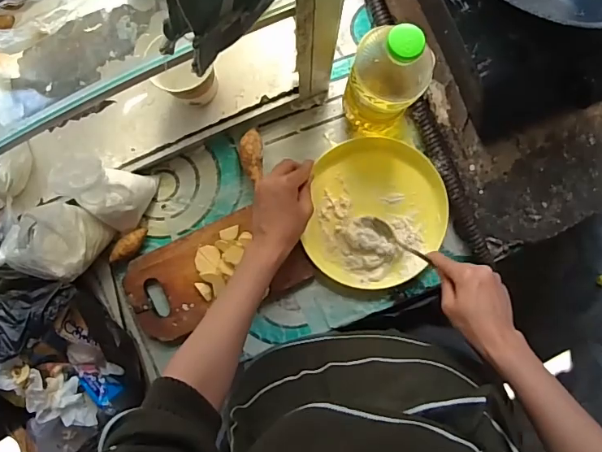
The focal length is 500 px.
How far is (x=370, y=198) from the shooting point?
23.97 inches

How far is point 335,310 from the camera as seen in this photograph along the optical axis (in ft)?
2.036

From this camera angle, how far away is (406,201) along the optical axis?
603 millimetres

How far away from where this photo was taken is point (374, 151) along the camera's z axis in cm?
59.7

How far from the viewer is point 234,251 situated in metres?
0.598

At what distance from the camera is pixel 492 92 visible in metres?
0.543

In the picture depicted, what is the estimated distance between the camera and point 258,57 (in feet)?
1.903

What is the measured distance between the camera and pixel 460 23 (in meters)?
0.522

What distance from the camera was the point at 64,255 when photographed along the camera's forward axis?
548 mm

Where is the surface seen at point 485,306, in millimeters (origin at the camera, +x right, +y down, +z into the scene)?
(185, 84, 478)

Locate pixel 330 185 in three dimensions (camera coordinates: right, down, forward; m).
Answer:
(0.036, -0.049, 0.609)
